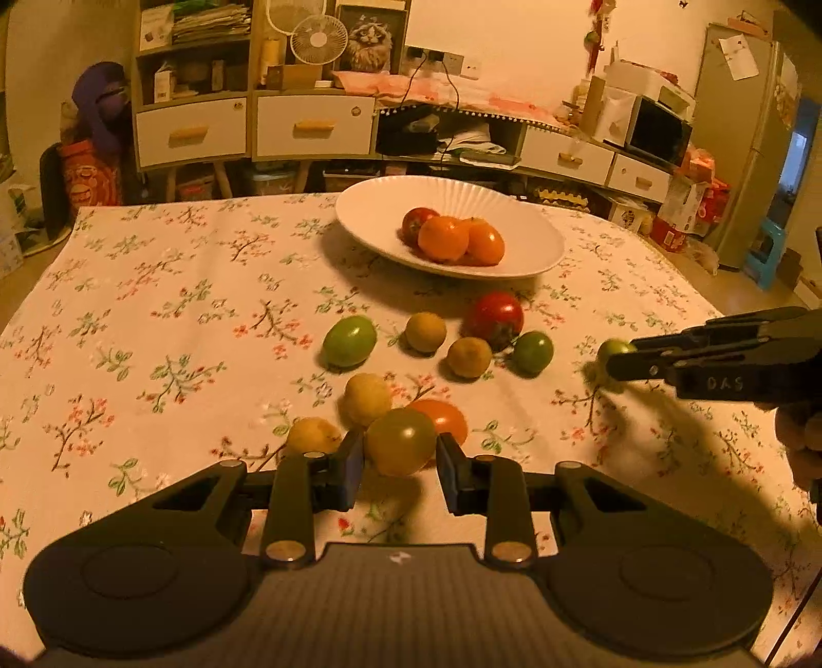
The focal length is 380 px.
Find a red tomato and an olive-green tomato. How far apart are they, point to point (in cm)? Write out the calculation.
Red tomato: at (494, 318), depth ≈ 24.7 cm
Olive-green tomato: at (349, 341), depth ≈ 22.4 cm
Difference across the image ≈ 9.4 cm
Depth difference = 24.7 - 22.4 = 2.3 cm
Total distance = √(difference across the image² + depth difference²) = √(9.4² + 2.3²) = 9.7 cm
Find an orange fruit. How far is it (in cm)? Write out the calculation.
Position in the image: (443, 240)
Opposite edges: (417, 238), (468, 238)
Span in pixels = 468 - 417 = 51 px
Actual span ≈ 4.2 cm
Distance = focal length × actual span / span in pixels = 380 × 4.2 / 51 = 31.3 cm
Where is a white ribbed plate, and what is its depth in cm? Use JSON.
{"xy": [372, 209], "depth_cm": 35.3}
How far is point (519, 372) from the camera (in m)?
0.247
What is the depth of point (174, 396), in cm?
19.5
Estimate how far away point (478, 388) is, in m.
0.234
